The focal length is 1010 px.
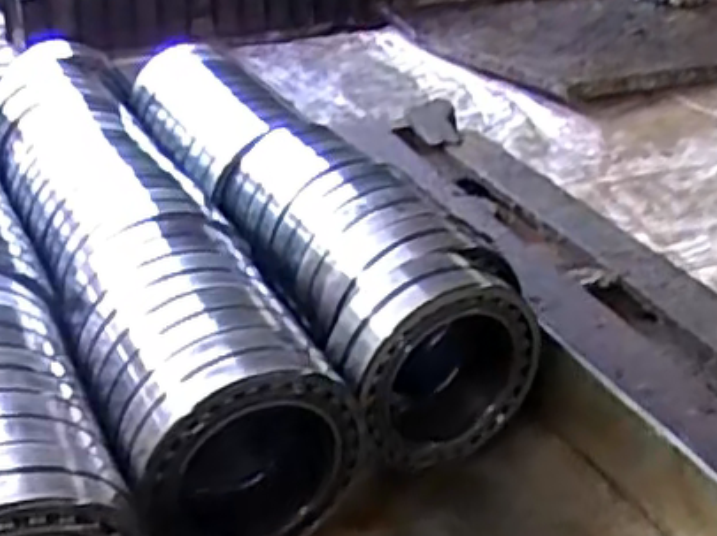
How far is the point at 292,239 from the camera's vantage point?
1113 mm

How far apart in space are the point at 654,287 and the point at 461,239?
0.41 m

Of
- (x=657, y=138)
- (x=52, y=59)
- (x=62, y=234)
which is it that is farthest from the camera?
(x=657, y=138)

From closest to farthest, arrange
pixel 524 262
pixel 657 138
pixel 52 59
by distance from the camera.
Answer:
pixel 524 262
pixel 52 59
pixel 657 138

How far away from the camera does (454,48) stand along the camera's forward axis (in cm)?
253.0

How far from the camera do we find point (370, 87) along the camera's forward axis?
7.340 feet

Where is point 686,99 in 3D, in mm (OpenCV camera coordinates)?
(700, -360, 2182)

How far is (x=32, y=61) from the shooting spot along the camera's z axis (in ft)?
5.12

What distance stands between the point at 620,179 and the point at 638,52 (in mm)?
952

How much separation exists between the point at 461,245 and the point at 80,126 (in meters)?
0.56

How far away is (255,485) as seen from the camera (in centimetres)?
94.7

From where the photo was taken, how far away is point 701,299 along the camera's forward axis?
130.7cm

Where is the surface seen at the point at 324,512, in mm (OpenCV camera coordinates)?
(-30, 215, 897)

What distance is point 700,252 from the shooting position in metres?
1.62

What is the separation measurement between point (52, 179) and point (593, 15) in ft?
6.53

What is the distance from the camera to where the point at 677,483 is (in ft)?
3.00

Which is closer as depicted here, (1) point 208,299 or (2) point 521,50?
(1) point 208,299

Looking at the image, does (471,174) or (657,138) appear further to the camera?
(657,138)

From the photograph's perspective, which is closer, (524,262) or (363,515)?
(363,515)

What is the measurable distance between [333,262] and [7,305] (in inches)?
12.76

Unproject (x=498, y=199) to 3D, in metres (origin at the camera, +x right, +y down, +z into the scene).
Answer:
(0.213, -0.105, 1.551)

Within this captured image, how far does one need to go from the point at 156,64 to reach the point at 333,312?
0.64 m

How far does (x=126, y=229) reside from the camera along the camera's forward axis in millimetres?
992
